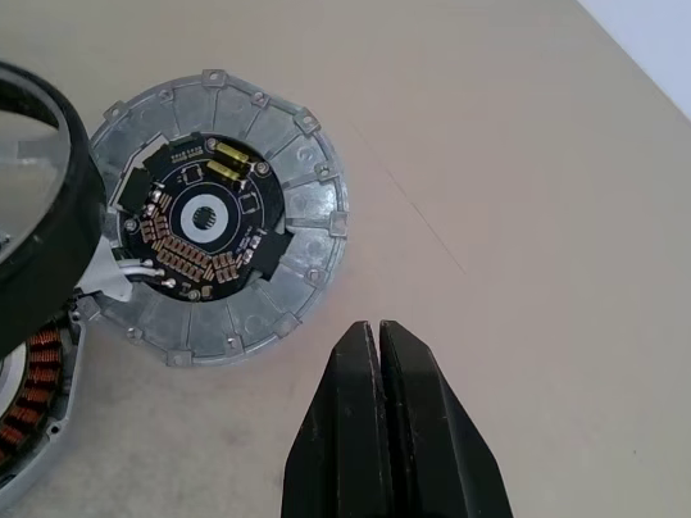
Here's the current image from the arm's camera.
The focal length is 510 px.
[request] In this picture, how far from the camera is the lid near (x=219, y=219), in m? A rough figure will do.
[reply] 0.15 m
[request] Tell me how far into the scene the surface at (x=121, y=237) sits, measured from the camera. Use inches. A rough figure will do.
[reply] 6 in
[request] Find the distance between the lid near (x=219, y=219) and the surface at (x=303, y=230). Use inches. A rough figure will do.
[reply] 1 in
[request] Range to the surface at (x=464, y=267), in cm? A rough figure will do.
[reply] 27 cm
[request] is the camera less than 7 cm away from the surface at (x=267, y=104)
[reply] No
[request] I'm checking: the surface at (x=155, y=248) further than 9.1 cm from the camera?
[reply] Yes
